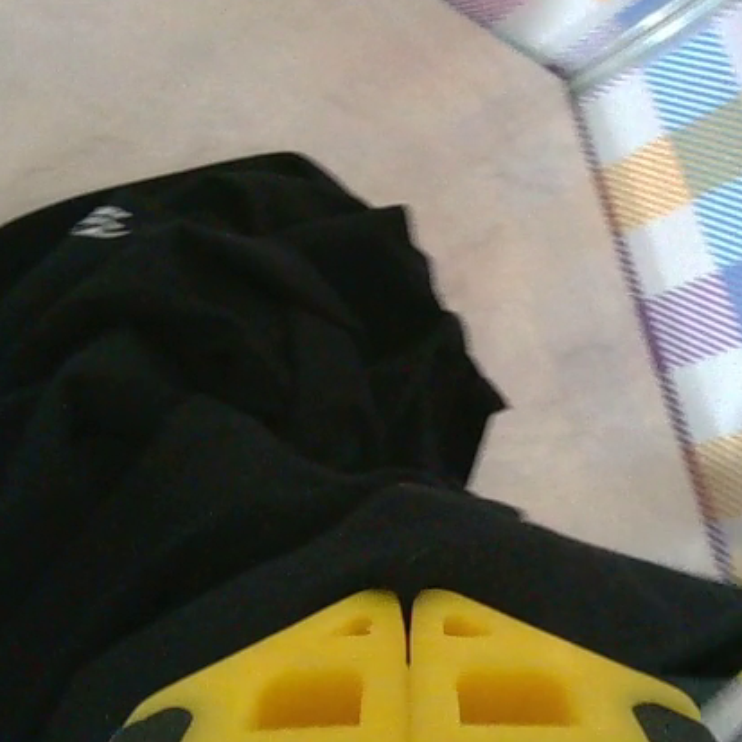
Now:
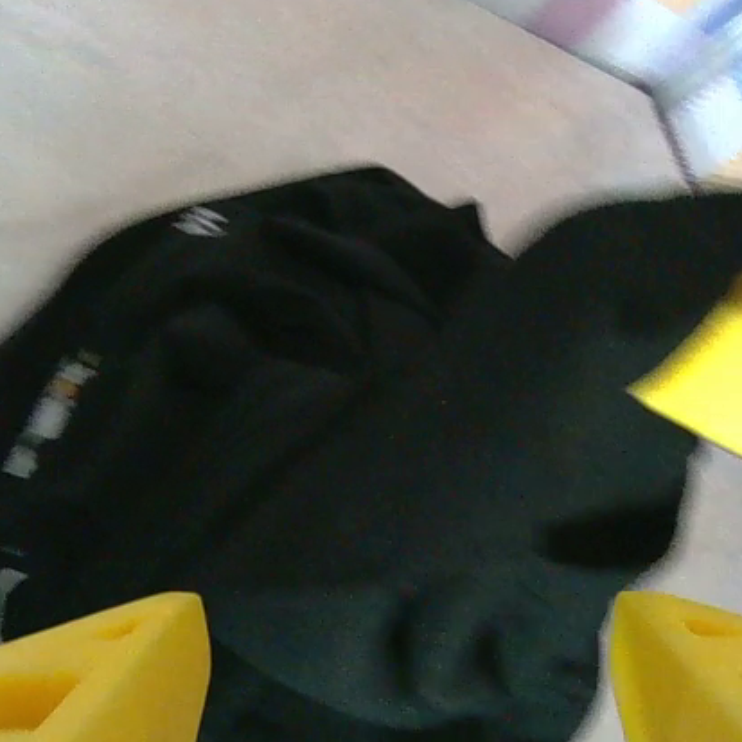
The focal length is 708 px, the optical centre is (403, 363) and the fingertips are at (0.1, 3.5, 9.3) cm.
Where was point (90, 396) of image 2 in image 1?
out of view
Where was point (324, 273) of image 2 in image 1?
[243, 287]
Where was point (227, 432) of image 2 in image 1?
[140, 490]
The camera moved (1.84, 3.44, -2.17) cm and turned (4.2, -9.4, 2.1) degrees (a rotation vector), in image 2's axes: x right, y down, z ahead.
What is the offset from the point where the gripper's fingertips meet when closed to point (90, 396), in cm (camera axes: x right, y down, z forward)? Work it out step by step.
In image 1: out of view, so can't triangulate
Estimated depth ≈ 25.7 cm
Right of the camera = (x − centre x) × depth ÷ focal length = (90 − 403) × 25.7 ÷ 708 = -11.4 cm
Down from the camera = (y − centre y) × depth ÷ focal length = (396 − 363) × 25.7 ÷ 708 = 1.2 cm
Offset = (right, down, depth) − fingertips = (-11.4, 1.2, 25.7) − (0.1, 3.5, 9.3) = (-11.5, -2.3, 16.4) cm
Between the fingers? no
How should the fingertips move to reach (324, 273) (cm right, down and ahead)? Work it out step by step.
In image 1: (243, 287)
Lens distortion: small
With the camera's turn undone = (243, 287) rotated by (-4.2, 9.4, -2.1) degrees = (361, 344)
Parallax in y = 344 − 273 = 71 px
Pixels from centre = 344 − 363 = -19 px
Depth = (focal length × move down − pixels from centre × move ahead) ÷ parallax = (708 × 3.44 − (-19) × (-2.17)) ÷ 71 = (2435.52 − 41.23) ÷ 71 = 2394.29 ÷ 71 = 33.7 cm
Right of the camera = (x − centre x) × depth ÷ focal length = (324 − 403) × 33.7 ÷ 708 = -3.8 cm
Down from the camera = (y − centre y) × depth ÷ focal length = (273 − 363) × 33.7 ÷ 708 = -4.3 cm
Offset = (right, down, depth) − fingertips = (-3.8, -4.3, 33.7) − (0.1, 3.5, 9.3) = (-3.9, -7.8, 24.4) cm
Between the fingers? no
